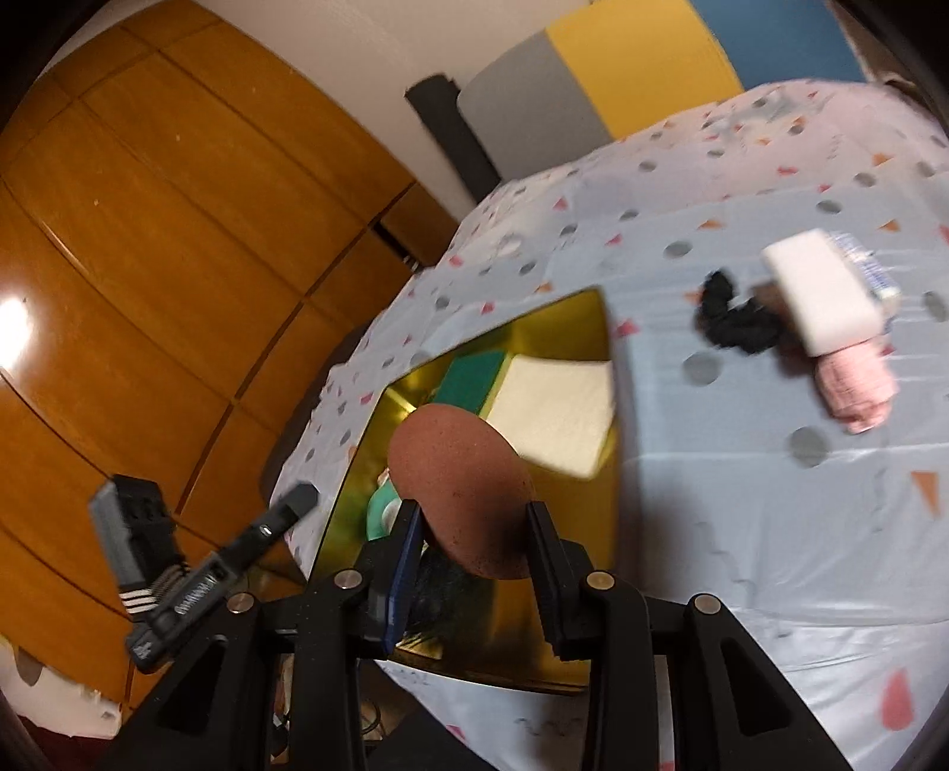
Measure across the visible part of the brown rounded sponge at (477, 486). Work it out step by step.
Physical span ≈ 3.8 cm
Edge pixels: (429, 526), (517, 455)
Span in the image = √((517 − 429)² + (526 − 455)²) = 113 px
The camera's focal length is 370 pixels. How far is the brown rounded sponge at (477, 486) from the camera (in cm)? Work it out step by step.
Depth = focal length × physical span / span in the image = 370 × 3.8 / 113 = 12.4 cm
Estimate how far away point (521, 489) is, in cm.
12.0
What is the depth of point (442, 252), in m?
1.387
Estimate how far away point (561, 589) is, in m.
0.075
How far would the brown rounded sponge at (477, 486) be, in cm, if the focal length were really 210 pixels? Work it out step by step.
Depth = focal length × physical span / span in the image = 210 × 3.8 / 113 = 7.1 cm
